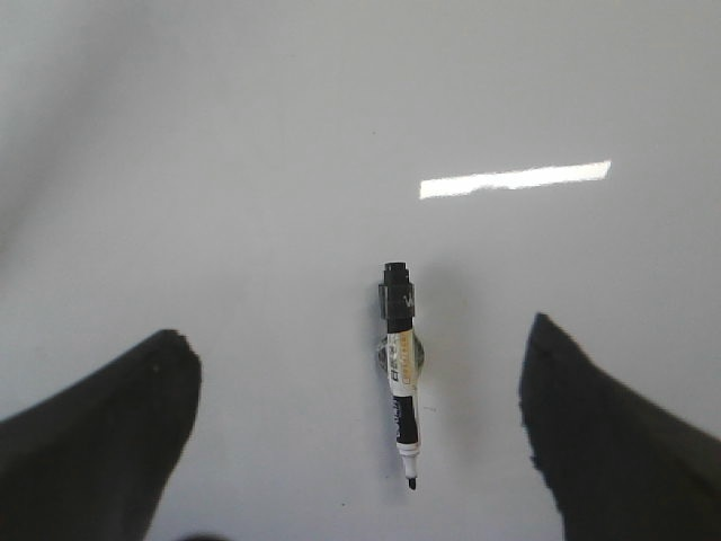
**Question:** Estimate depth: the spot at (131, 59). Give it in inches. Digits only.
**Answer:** 14.1

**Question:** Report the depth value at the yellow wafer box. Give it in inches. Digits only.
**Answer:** not in this picture

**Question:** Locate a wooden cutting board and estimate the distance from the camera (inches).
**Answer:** no wooden cutting board in view

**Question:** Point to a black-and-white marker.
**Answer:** (400, 378)

